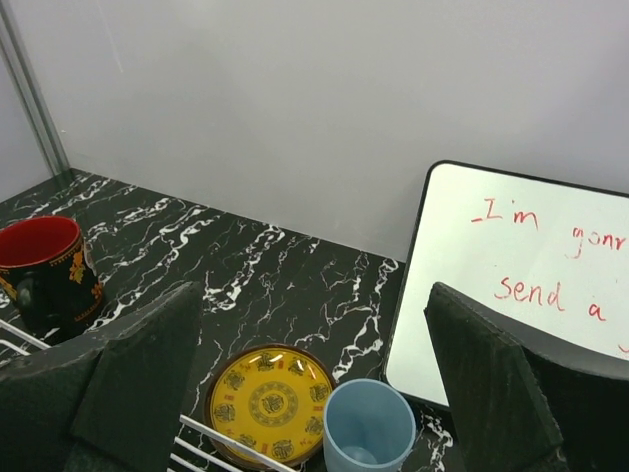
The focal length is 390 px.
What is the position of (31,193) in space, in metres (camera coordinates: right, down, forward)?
(-0.561, -0.084, 0.771)

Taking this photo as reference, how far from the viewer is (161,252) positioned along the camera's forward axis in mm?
649

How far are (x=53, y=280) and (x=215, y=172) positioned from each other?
0.323 metres

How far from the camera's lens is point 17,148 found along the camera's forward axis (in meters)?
0.761

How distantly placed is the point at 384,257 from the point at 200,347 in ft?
1.088

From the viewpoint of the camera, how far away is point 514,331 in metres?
0.094

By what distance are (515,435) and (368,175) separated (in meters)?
0.533

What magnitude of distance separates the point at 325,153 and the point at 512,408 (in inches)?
21.45

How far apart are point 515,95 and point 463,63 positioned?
0.072 m

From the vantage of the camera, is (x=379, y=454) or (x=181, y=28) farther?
(x=181, y=28)

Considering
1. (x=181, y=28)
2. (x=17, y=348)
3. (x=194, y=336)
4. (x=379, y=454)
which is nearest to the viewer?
(x=194, y=336)

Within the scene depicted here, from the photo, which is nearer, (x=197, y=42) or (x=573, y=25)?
(x=573, y=25)

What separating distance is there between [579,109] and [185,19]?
530mm

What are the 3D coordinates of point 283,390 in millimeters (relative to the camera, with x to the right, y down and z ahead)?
(-36, 181, 456)

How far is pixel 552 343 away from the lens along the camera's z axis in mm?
86

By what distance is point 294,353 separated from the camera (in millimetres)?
487

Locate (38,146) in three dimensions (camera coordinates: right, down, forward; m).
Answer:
(-0.566, -0.183, 0.798)

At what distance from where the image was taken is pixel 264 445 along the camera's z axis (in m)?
0.404

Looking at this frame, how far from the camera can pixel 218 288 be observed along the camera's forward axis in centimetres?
58.9

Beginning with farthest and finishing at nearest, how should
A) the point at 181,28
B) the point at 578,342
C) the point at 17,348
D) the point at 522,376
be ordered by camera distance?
the point at 181,28, the point at 17,348, the point at 578,342, the point at 522,376

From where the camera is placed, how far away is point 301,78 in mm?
549

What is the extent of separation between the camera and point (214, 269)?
62.4 cm

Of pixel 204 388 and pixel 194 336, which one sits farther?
pixel 204 388
